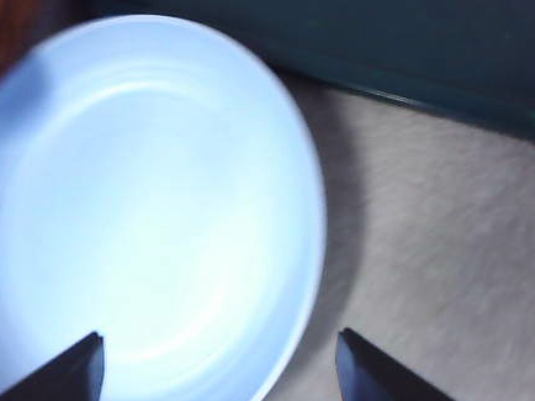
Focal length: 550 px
lateral delta fingertips to the black tray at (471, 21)
Measure in centimetres. Roughly is fine. Tell me briefly.
Close to 10 centimeters to the right.

What is the depth value of the black tray? Measure in centimetres. Roughly is fine. Tell me briefly.
About 22 centimeters.

Is the light blue plate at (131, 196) less than 40 centimeters from the gripper's fingertips? (yes/no)
Yes

The black tray - up or down from the tool axis in the wrist image? Tell me briefly.
Up from the camera's view.

